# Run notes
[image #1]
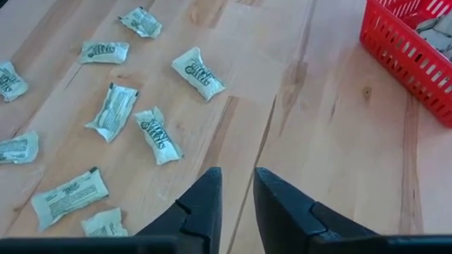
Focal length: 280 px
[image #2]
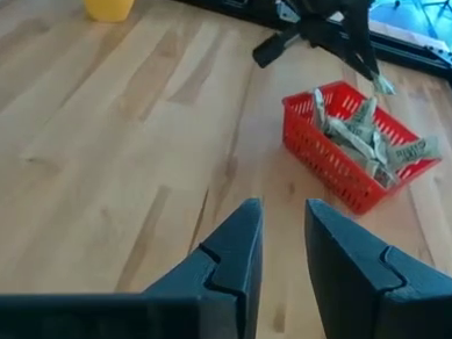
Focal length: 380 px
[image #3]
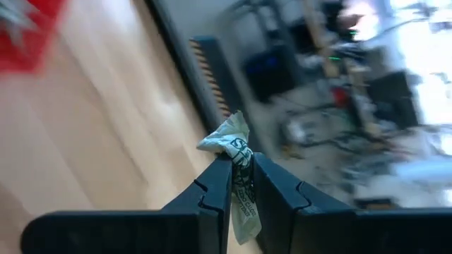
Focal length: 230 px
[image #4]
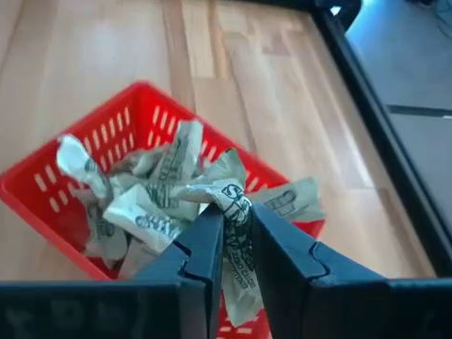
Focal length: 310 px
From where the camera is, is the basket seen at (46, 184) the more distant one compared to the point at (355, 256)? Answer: no
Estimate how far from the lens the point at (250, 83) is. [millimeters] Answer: 321 mm
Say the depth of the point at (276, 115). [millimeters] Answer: 306 mm
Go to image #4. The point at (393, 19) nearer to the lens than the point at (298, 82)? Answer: no
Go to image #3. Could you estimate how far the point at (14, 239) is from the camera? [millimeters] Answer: 152 mm
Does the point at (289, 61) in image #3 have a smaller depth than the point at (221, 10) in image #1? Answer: no
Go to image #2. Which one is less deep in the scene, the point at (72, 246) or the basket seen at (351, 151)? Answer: the point at (72, 246)
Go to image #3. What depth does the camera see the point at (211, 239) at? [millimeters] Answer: 52 mm
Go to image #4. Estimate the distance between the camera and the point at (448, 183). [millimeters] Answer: 1623 mm
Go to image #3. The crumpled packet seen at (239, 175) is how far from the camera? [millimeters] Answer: 101 mm
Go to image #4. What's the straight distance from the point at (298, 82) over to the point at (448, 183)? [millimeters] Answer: 1679 mm
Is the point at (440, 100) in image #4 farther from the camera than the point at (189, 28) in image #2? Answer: yes
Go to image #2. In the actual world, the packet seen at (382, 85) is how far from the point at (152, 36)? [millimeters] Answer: 337 mm
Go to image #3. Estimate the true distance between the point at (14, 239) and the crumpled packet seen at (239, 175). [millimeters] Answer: 164 mm
